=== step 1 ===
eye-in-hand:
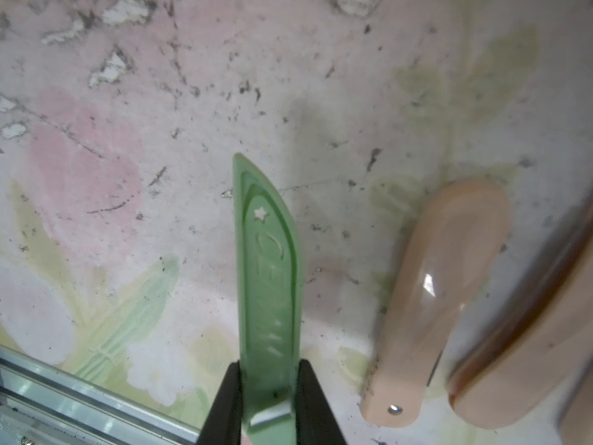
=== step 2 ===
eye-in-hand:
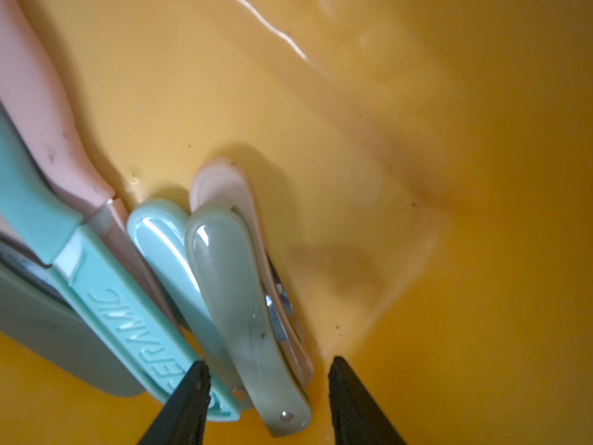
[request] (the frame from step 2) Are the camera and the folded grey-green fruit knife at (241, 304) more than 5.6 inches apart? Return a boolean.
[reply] False
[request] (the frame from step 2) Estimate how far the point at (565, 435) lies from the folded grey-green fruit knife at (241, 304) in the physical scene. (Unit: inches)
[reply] I'd say 3.3 inches.
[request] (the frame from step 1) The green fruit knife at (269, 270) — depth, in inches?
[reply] I'd estimate 3.1 inches.
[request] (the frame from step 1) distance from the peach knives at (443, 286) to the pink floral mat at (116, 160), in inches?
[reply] I'd say 5.0 inches.
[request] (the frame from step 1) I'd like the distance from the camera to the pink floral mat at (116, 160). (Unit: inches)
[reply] That's 4.0 inches.
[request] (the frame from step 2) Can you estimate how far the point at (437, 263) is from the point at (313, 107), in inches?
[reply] About 2.8 inches, straight-line.
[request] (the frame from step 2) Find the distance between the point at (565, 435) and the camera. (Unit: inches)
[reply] The point at (565, 435) sits about 2.6 inches away.
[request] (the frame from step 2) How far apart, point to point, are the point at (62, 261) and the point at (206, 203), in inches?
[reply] Roughly 2.1 inches in a straight line.
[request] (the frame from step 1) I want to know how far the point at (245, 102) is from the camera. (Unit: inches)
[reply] I'd say 3.5 inches.
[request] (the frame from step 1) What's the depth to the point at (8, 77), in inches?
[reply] Close to 3.7 inches.
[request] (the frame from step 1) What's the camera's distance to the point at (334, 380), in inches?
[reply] The camera is 5.0 inches from the point at (334, 380).
